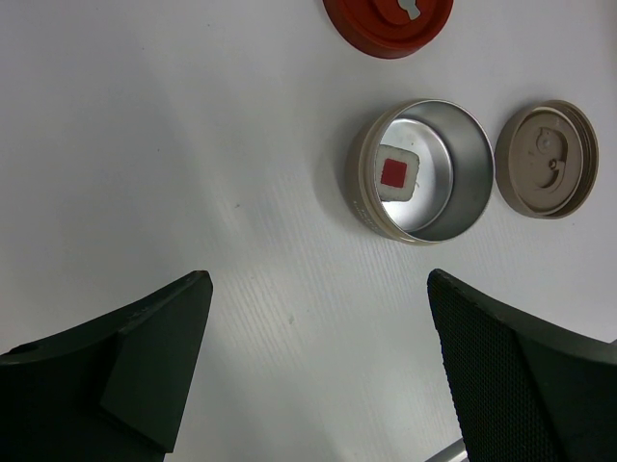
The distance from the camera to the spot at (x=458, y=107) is 289 millimetres.
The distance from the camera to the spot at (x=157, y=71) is 270 millimetres.
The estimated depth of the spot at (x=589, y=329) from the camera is 422 millimetres.
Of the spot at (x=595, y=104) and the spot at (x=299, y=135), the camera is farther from the spot at (x=595, y=104).
